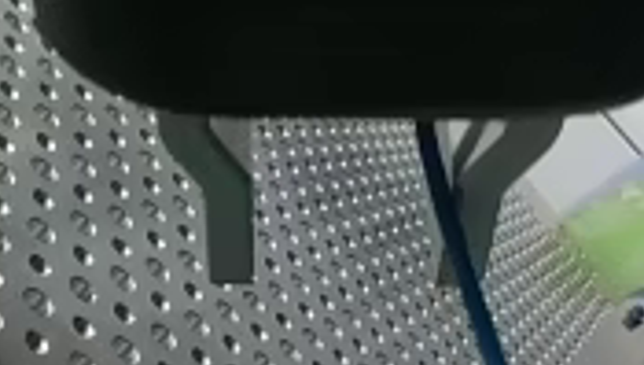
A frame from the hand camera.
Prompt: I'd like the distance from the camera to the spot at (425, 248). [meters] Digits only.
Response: 0.540

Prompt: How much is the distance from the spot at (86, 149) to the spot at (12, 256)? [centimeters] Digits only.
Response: 7.3

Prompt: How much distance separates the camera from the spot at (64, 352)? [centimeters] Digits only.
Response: 26.7

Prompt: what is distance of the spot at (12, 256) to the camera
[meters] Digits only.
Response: 0.277

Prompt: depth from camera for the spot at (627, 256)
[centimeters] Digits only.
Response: 85.7

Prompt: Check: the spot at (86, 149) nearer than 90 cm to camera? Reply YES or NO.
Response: YES.

